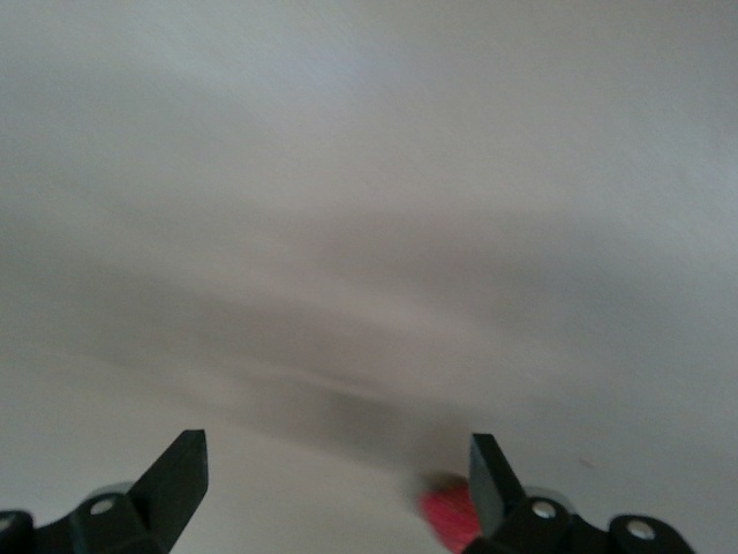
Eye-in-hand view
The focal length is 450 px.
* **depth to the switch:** switch not visible
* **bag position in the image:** bag not found
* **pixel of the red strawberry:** x=449, y=518
